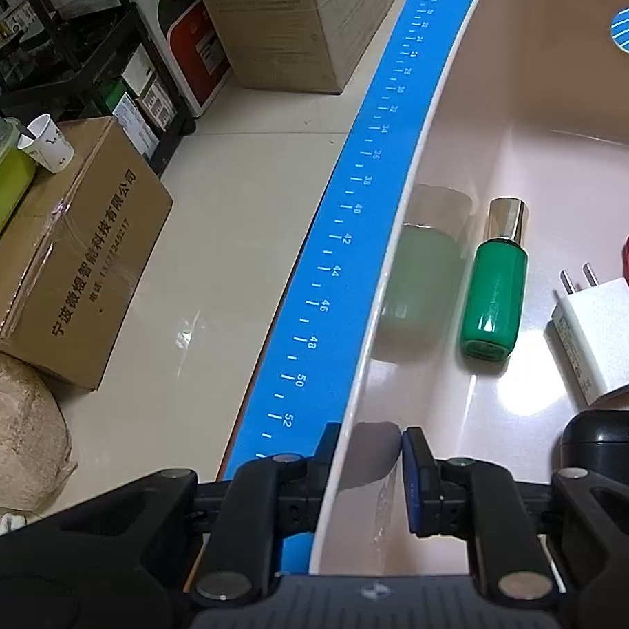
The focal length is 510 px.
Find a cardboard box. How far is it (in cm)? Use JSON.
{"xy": [67, 264], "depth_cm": 64.1}
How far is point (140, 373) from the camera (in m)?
0.747
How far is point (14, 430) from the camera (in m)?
0.595
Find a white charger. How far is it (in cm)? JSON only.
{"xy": [607, 340], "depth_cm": 19.5}
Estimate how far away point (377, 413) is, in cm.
11.7
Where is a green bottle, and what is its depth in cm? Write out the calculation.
Location: (493, 292)
Edge pixels: (470, 273), (525, 284)
Span in the image = √((525 − 470)² + (284 − 273)²) = 56 px
True span ≈ 2.5 cm
Depth = focal length × true span ÷ span in the image = 510 × 2.5 ÷ 56 = 22.8 cm
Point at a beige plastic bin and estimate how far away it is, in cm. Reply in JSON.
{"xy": [548, 92], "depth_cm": 25.5}
